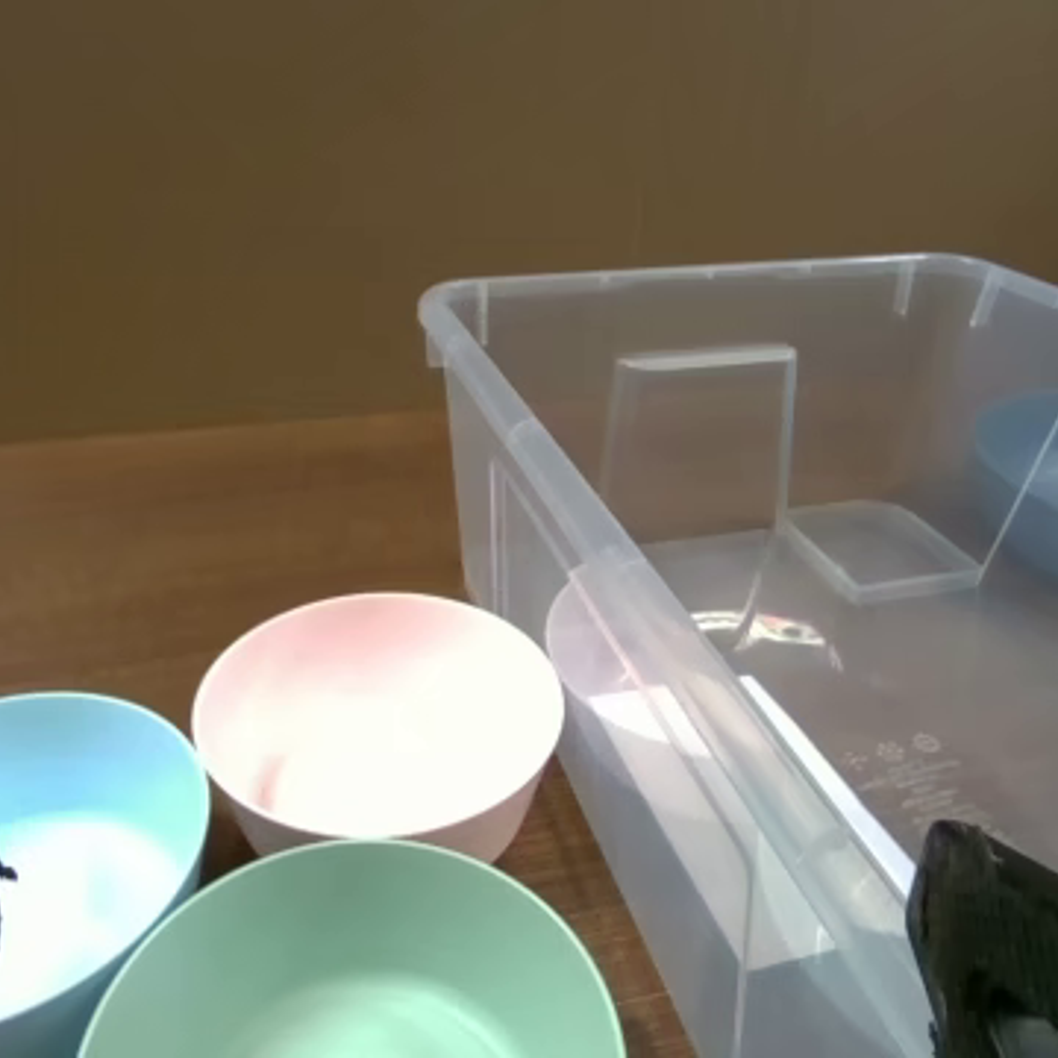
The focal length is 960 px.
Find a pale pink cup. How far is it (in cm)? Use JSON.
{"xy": [377, 718], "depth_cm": 35.7}
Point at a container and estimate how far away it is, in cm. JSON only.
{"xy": [362, 950], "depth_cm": 26.1}
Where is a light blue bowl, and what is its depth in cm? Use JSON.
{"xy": [63, 765], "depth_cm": 31.3}
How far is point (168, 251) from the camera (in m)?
0.545
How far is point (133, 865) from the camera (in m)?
0.304
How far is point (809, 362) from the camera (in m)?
0.459
